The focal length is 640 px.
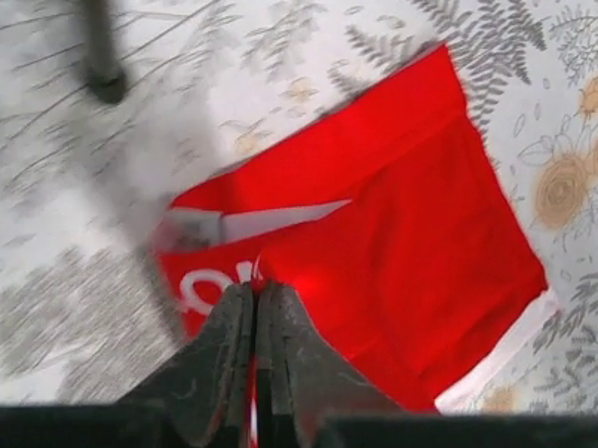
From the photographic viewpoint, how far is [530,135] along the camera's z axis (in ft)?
1.144

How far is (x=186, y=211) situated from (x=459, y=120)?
0.467 feet

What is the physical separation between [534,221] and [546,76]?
8.3 centimetres

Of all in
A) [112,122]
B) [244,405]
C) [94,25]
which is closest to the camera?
[244,405]

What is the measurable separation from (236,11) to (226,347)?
188mm

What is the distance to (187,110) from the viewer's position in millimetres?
256

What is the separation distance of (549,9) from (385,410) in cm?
30.7

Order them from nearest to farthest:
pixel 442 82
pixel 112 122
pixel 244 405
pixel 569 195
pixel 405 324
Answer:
pixel 244 405
pixel 112 122
pixel 442 82
pixel 405 324
pixel 569 195

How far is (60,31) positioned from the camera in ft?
0.740

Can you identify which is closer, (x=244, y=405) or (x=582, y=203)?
(x=244, y=405)

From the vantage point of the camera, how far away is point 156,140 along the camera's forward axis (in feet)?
0.832

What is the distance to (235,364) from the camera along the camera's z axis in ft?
0.299

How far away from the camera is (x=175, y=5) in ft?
0.793

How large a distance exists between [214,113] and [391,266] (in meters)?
0.122

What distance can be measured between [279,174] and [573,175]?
19.2 cm

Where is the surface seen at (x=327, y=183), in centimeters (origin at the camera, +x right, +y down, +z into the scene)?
(1.3, -1.9, 29.3)

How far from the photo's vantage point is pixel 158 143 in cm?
25.5

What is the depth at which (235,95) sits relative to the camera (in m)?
0.264

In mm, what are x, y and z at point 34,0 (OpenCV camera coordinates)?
(-93, -79, 219)

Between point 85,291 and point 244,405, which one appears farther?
point 85,291

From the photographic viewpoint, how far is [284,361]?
0.093 metres

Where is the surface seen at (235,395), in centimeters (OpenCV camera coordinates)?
(-0.8, 2.2, 8.1)

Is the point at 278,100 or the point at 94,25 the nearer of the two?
the point at 94,25
